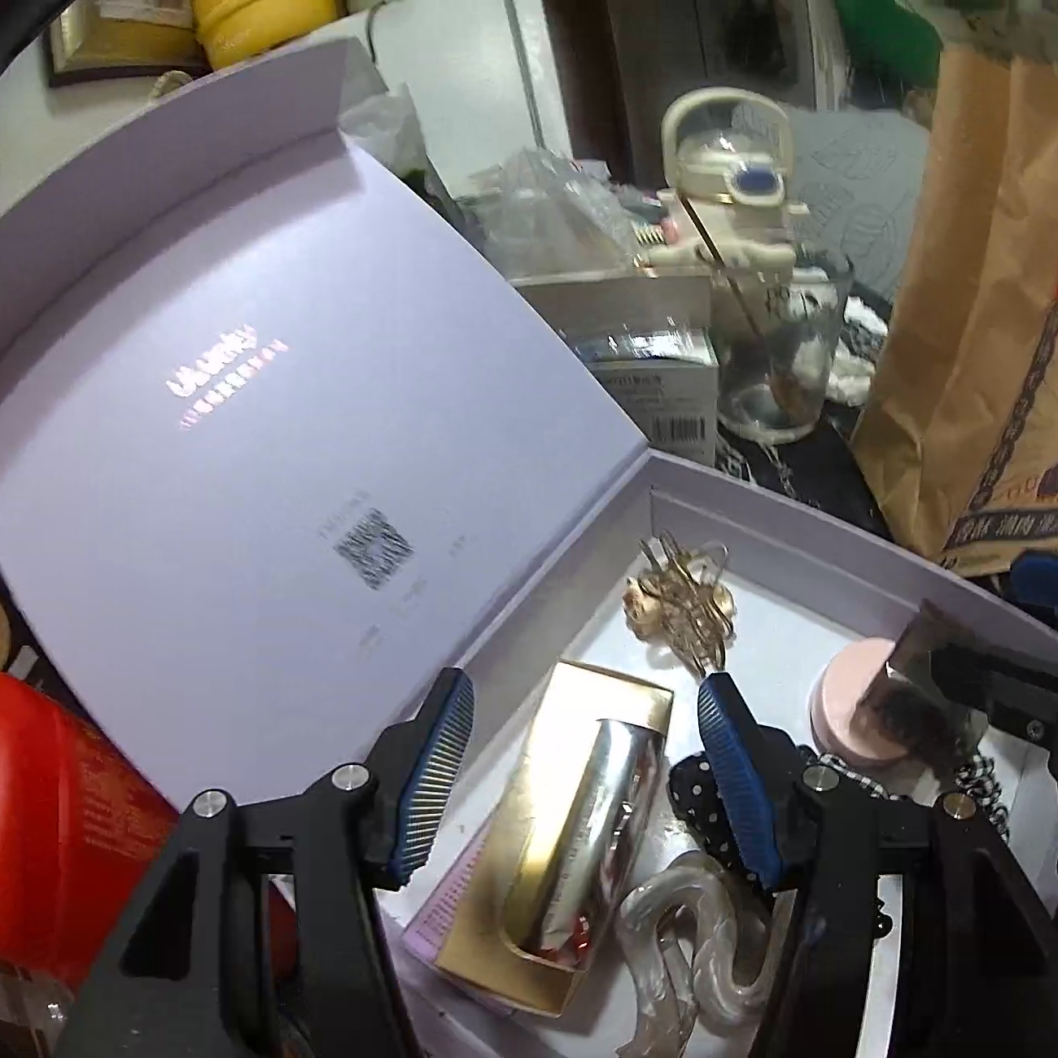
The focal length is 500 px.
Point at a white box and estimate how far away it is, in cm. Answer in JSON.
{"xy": [164, 548], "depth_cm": 11.2}
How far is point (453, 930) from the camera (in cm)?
9.9
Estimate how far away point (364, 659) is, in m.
0.140
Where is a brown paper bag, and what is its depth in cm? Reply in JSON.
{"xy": [969, 475], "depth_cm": 15.0}
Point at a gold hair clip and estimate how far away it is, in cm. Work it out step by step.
Location: (679, 604)
Opposite edges: (624, 593), (733, 616)
Span in the image = √((733 − 624)² + (616 − 593)²) = 111 px
Physical span ≈ 4.6 cm
Depth = focal length × physical span / span in the image = 500 × 4.6 / 111 = 20.7 cm
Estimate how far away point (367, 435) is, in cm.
14.8
